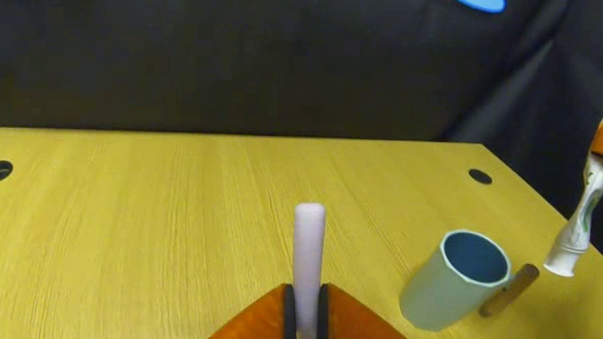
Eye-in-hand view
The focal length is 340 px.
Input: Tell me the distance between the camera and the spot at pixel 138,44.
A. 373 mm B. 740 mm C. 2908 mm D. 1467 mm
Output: A. 373 mm
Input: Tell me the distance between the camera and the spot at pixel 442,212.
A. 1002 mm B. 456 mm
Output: B. 456 mm
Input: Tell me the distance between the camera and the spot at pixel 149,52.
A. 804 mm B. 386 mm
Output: B. 386 mm
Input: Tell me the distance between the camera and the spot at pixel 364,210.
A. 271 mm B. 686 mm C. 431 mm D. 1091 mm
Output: C. 431 mm
